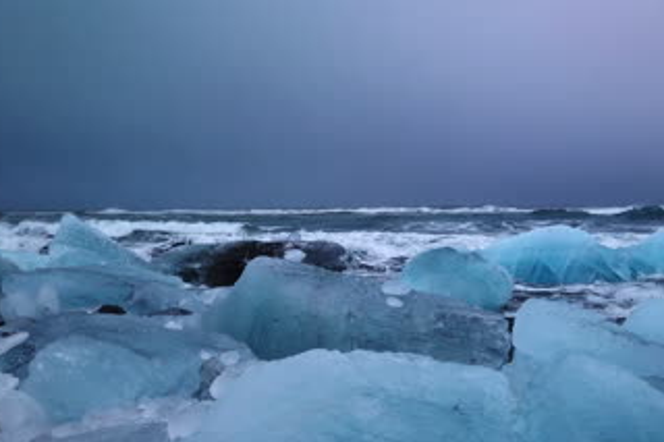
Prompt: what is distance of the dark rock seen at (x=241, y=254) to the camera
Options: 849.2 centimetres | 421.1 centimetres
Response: 421.1 centimetres

